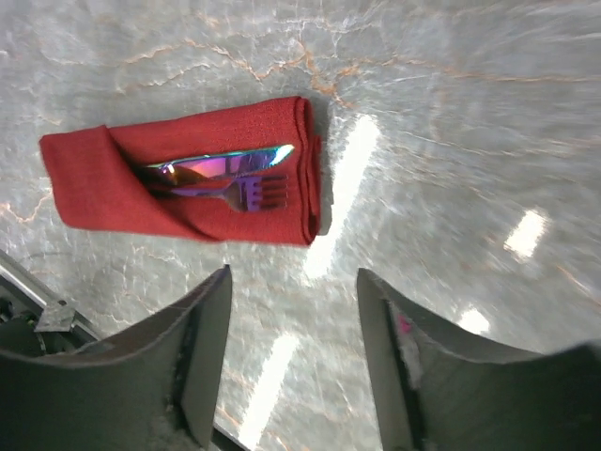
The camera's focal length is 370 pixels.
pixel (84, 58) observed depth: 31.1 cm
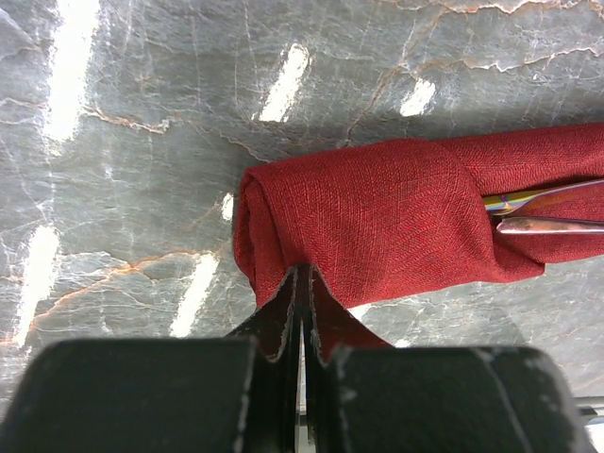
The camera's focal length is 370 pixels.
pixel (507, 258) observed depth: 18.9 cm
